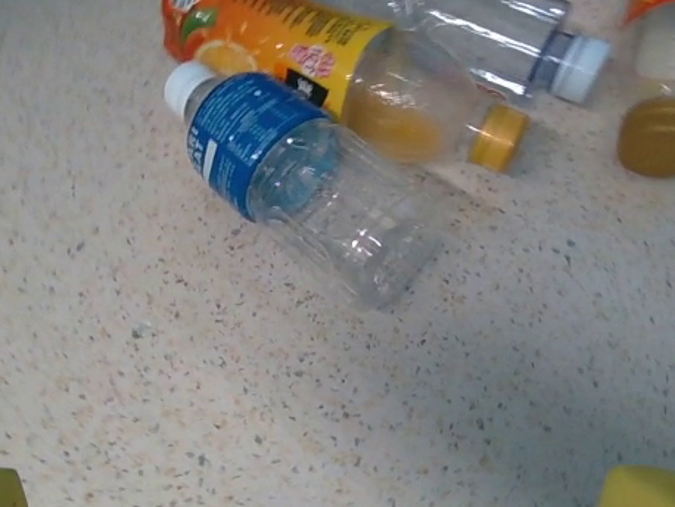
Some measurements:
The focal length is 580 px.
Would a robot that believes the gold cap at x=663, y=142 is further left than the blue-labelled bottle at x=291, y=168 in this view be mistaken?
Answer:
yes
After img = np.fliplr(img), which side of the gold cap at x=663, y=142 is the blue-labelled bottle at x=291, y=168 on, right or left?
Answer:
right
